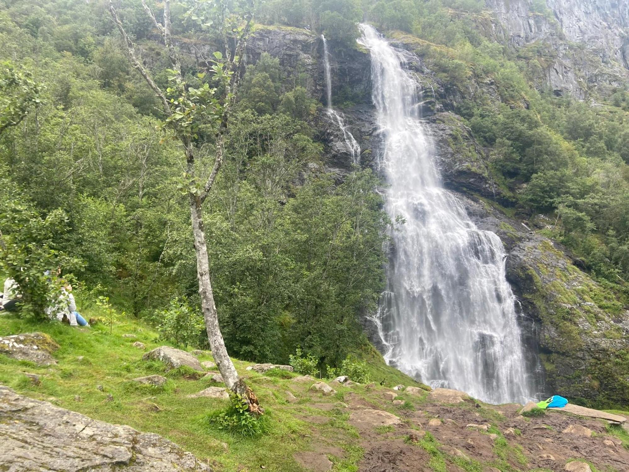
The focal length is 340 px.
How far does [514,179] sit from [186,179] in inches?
2123

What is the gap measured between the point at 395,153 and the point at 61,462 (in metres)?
49.0

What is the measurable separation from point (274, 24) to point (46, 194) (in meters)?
60.8

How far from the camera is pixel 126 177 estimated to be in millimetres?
24891

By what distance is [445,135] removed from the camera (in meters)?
50.7

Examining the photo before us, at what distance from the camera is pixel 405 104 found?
5528 centimetres

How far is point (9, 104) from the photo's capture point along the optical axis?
10852mm

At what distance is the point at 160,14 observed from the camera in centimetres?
6378

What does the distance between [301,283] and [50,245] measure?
12.1 metres

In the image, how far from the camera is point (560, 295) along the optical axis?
3189cm

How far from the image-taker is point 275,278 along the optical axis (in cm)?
1889

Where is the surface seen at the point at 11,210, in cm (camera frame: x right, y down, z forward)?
(-973, -83, 1091)

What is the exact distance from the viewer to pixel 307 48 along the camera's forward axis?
188 feet

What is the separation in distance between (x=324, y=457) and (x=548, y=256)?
38.3 metres

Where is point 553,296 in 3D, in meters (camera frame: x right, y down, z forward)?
(22.46, 5.66, 31.97)

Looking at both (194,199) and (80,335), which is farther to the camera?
(80,335)

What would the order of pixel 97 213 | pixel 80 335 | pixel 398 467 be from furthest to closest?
pixel 97 213
pixel 80 335
pixel 398 467

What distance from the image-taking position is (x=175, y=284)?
2138 cm

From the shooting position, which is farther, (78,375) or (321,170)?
(321,170)

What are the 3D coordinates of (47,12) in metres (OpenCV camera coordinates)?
(-45.46, -38.03, 57.78)

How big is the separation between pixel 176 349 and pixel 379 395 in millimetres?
7436

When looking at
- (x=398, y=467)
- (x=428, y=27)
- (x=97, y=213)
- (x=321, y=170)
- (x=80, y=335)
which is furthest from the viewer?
(x=428, y=27)

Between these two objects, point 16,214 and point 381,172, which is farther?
point 381,172
